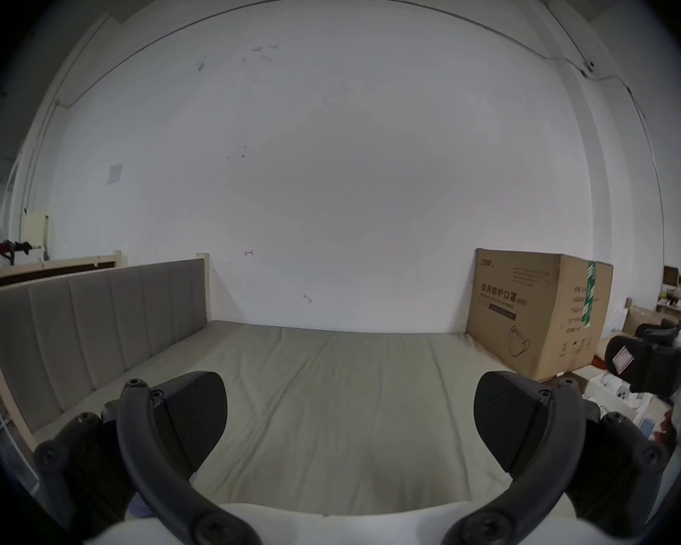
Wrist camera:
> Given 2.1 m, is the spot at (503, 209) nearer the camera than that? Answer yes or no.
Yes.
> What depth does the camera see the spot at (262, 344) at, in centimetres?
92.4 cm.
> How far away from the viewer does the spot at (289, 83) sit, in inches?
40.0 in.
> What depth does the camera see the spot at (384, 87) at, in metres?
1.012 m.
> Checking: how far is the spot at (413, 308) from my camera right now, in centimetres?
116.2 cm.
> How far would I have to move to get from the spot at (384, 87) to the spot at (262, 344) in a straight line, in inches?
60.8 in.
